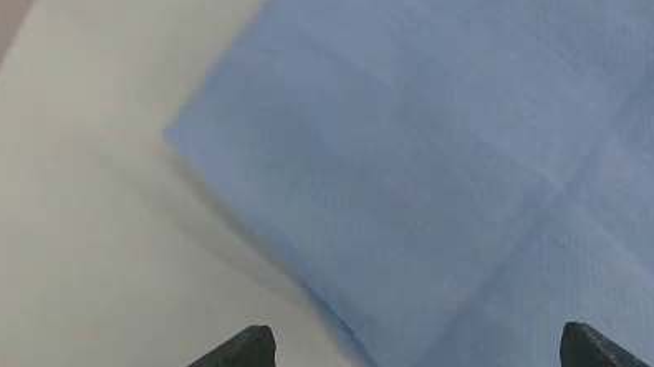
Question: Ignoring left-right and up-down, how far ahead of the fingers along the gripper's axis is the blue cloth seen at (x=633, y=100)? Round it.
Answer: 6 centimeters

Question: Give the lateral move that would center the gripper on the blue cloth. Round it.
Answer: 6 centimeters right

